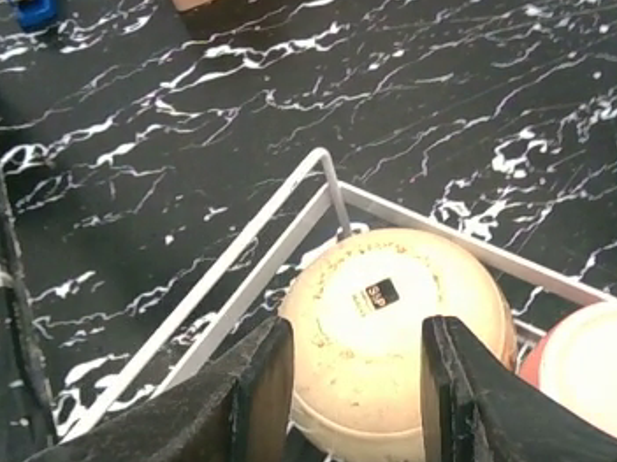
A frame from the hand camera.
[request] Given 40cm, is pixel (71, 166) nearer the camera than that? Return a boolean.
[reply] false
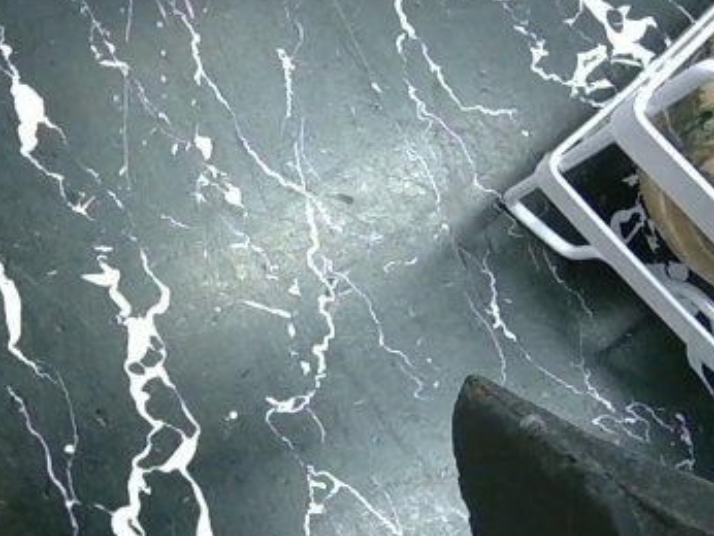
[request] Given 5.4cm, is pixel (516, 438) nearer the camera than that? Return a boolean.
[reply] false
